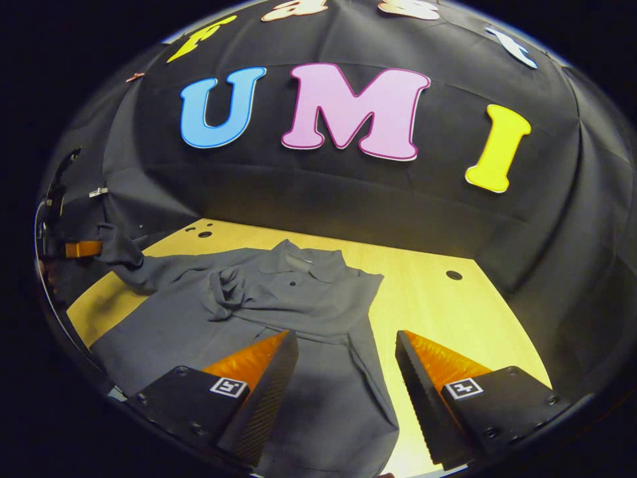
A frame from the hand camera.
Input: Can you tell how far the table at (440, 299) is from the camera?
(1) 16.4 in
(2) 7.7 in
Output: (1) 16.4 in
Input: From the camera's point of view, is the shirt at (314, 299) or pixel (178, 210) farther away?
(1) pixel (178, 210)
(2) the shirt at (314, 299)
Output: (1) pixel (178, 210)
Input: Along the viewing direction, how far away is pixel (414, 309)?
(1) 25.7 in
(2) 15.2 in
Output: (2) 15.2 in
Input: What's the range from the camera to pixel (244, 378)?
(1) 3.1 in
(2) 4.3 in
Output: (1) 3.1 in
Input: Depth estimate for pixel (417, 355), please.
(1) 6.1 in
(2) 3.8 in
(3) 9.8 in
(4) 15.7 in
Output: (2) 3.8 in
